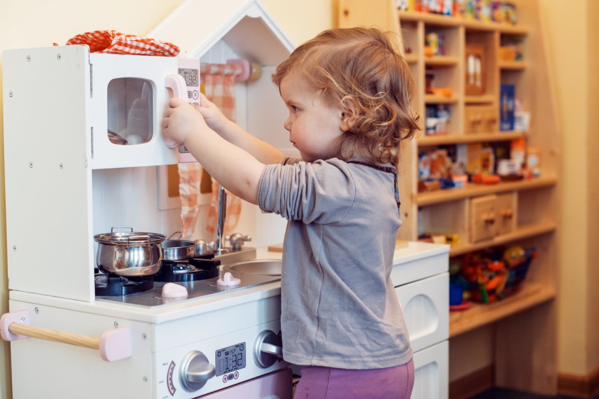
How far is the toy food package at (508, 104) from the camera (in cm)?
296.9
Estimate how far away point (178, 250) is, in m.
1.414
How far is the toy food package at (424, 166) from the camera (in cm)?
247.1
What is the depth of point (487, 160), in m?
2.881
